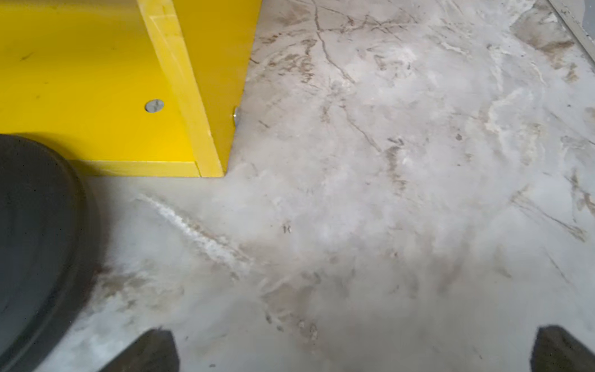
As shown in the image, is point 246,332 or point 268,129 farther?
point 268,129

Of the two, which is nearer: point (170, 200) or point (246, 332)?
point (246, 332)

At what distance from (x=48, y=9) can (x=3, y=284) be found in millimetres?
189

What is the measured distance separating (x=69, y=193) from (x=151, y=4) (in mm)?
87

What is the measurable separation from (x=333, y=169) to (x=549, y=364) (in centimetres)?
13.3

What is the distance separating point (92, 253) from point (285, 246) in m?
0.079

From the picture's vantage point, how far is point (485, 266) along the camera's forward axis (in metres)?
0.174

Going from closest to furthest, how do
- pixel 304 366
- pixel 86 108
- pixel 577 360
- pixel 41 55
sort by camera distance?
pixel 577 360 < pixel 304 366 < pixel 86 108 < pixel 41 55

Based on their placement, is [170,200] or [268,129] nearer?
[170,200]

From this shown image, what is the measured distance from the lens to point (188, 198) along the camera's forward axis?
20.1cm

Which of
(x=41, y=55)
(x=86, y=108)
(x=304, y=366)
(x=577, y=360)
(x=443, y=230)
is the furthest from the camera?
(x=41, y=55)

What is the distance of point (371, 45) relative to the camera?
26.2 cm

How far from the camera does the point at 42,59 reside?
241mm

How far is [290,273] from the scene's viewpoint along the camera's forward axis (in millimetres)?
178

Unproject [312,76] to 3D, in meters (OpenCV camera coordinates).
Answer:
(0.011, -0.069, 0.246)

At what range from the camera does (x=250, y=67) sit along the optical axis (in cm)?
25.2

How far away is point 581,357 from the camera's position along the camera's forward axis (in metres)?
0.076

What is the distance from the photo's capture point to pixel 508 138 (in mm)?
212

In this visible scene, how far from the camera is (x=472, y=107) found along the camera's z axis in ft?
0.744

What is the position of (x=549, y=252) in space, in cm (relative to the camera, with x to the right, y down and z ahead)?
(12.5, 3.0, 17.5)

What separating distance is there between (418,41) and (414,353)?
19.9 centimetres

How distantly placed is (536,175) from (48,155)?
0.244m

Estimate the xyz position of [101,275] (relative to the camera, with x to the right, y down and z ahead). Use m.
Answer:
(-0.081, 0.033, 0.184)
